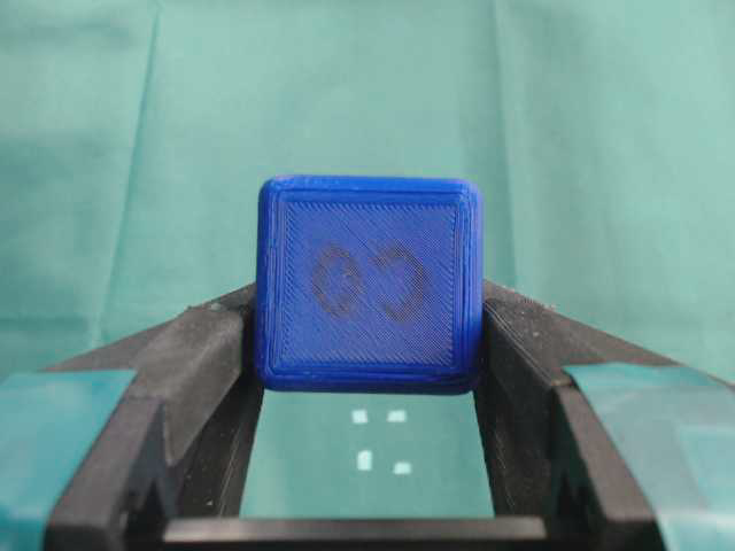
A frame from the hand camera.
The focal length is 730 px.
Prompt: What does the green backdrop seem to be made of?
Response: It seems to be made of creased cloth.

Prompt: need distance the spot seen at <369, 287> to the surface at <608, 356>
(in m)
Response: 0.045

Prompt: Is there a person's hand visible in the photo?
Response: No, there isn't.

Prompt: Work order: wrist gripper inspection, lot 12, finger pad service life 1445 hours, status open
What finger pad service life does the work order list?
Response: 1445 hours

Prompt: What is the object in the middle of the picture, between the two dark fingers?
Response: A blue cube-shaped block.

